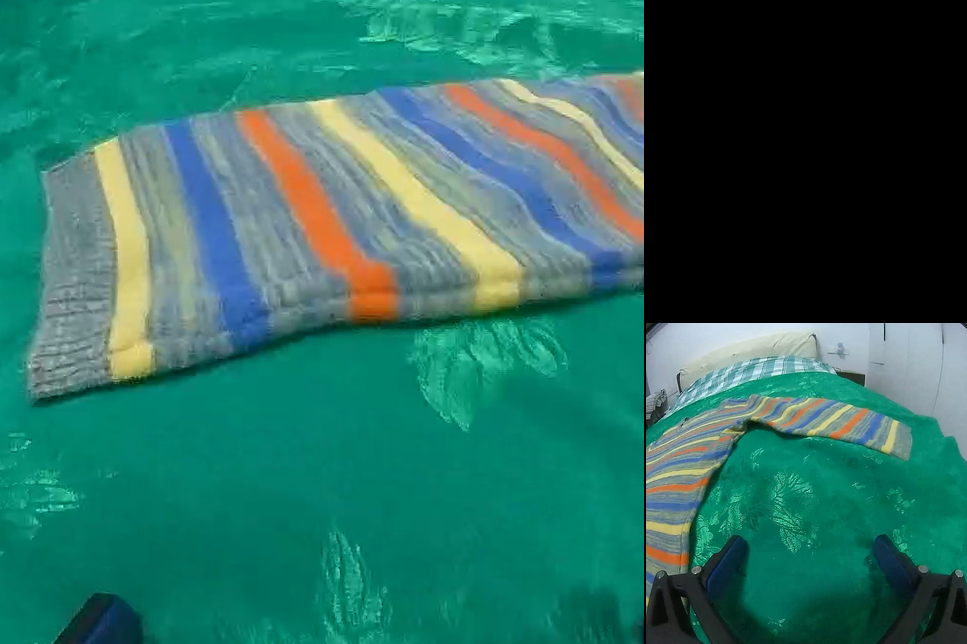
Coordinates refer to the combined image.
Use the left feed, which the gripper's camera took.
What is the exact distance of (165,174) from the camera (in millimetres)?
189

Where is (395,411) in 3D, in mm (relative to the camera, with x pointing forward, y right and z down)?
(121, 15, 18)

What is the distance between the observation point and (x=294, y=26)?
0.316 metres

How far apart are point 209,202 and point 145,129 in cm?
6.2

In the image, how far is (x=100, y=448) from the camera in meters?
0.121

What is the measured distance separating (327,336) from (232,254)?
0.037 m

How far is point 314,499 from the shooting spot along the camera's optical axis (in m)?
0.108

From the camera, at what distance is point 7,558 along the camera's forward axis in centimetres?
10.3

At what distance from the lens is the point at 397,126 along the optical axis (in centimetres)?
19.9

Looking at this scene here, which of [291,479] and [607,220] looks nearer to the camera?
[291,479]

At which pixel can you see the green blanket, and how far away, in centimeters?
[302, 524], 10.4 centimeters

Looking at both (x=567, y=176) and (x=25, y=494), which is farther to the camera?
(x=567, y=176)

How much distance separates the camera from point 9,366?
0.143 m

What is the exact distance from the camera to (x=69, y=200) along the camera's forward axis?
0.188 meters

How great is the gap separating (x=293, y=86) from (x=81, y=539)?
0.665ft

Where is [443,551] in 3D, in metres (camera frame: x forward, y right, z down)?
(0.098, 0.021, 0.040)

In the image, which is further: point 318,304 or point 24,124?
point 24,124

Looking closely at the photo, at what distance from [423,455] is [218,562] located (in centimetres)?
4.4
